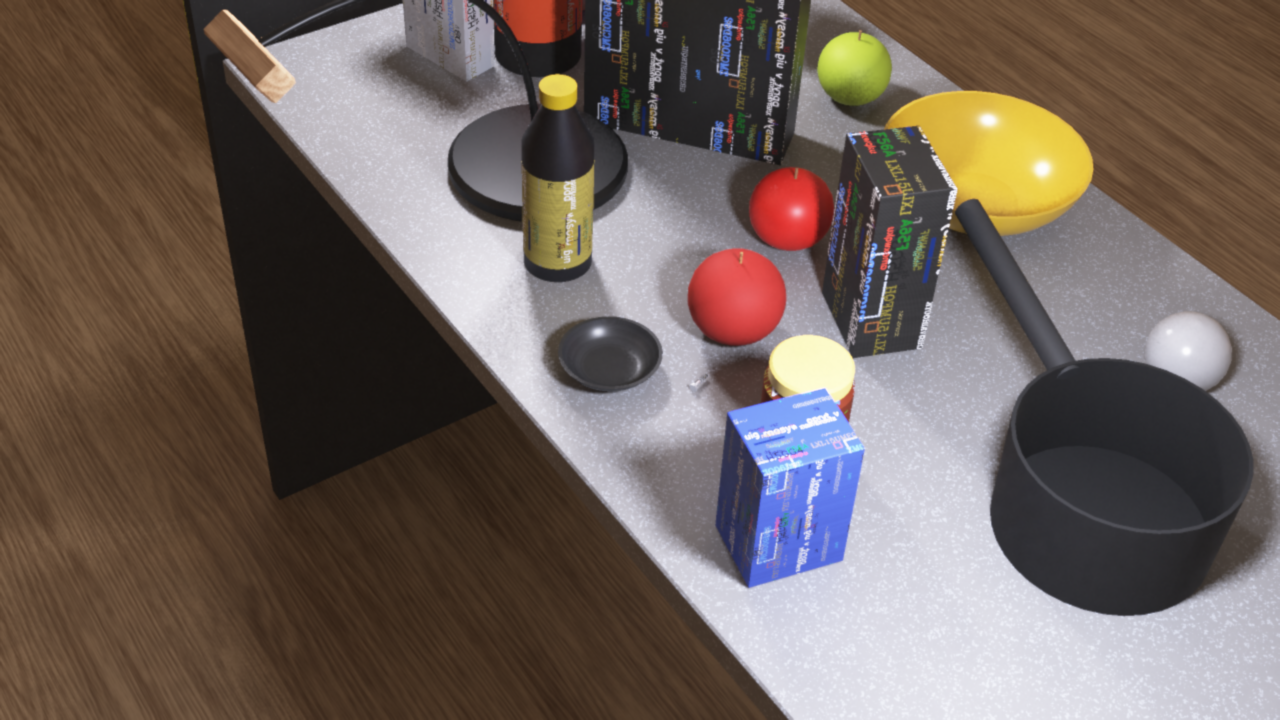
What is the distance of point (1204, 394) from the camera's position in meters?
1.195

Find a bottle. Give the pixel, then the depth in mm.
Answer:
(557, 185), 1326 mm

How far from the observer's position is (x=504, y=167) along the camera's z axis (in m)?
1.483

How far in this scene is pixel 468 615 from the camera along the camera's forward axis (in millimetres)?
2005

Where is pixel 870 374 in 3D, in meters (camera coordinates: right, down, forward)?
(0.189, 0.012, 1.333)

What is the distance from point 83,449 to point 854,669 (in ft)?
4.538

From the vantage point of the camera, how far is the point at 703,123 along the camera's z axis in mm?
1523

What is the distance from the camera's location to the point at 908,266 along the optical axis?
50.59 inches

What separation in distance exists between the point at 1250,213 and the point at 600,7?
5.083 ft

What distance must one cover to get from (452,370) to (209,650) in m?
0.479

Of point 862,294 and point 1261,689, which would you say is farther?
point 862,294

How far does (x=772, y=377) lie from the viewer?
119.0 centimetres

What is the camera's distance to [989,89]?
9.376ft

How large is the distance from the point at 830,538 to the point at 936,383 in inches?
8.75

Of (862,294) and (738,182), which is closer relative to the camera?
(862,294)

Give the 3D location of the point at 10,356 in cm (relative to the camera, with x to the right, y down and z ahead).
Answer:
(-88.8, -0.5, 229.7)

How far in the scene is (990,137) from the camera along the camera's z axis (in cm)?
153.6

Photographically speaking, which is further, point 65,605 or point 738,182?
point 65,605
